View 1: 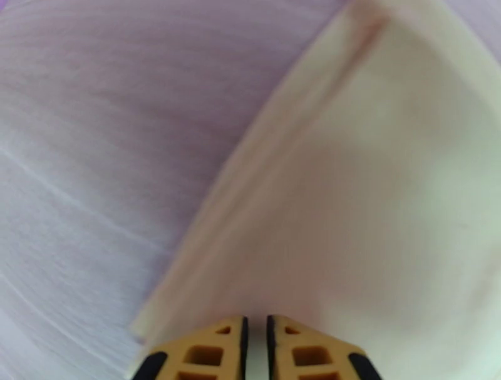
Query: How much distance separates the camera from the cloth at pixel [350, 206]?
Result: Estimated at 106 millimetres.
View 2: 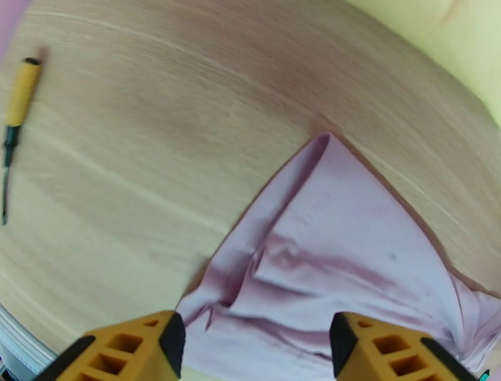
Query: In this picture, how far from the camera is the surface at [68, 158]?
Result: About 153 millimetres.
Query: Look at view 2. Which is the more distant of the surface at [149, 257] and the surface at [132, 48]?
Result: The farther one is the surface at [149, 257].
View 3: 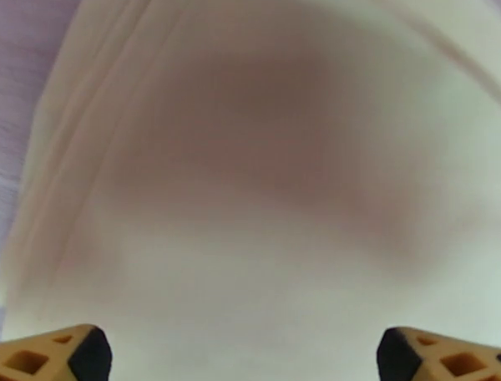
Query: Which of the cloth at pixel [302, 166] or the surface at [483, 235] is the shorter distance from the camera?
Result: It looks like the cloth at pixel [302, 166] is nearer.
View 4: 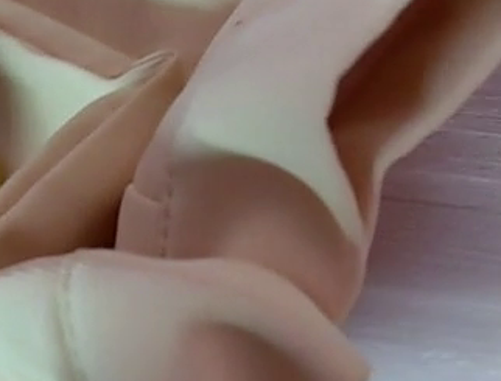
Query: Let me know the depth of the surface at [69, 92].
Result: The depth is 210 millimetres.
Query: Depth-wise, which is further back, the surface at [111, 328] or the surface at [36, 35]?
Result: It's the surface at [36, 35].
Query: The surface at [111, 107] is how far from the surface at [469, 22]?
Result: Close to 110 millimetres.
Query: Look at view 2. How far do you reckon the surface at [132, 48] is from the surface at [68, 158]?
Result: Estimated: 91 millimetres.
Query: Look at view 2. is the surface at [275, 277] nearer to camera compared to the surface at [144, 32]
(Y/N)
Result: N
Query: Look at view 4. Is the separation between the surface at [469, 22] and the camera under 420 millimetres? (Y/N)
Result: Y
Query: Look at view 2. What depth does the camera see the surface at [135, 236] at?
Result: I'd say 168 millimetres.
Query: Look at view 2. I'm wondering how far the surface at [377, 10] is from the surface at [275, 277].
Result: Straight line: 195 millimetres.
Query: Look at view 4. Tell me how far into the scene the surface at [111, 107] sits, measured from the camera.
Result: Roughly 198 millimetres.
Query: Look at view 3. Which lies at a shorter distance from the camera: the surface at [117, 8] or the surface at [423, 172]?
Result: Going with the surface at [117, 8].
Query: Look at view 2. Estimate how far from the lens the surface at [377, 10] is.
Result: About 119 millimetres from the camera.
